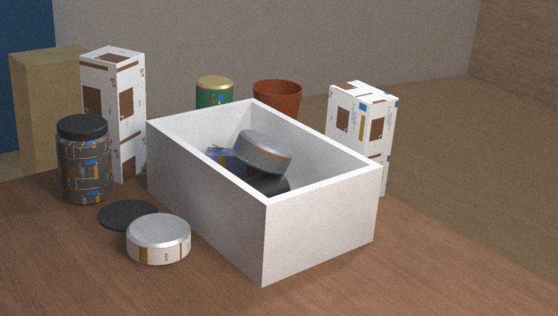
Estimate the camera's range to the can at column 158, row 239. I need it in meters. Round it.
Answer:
0.85 m.
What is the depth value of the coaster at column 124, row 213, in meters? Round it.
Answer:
0.97 m.
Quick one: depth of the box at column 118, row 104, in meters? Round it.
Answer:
0.99 m.
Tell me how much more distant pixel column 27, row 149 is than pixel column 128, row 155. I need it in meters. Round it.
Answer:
1.31 m.
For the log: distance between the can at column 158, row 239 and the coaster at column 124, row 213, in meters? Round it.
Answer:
0.13 m.
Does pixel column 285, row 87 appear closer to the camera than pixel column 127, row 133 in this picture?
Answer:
No.
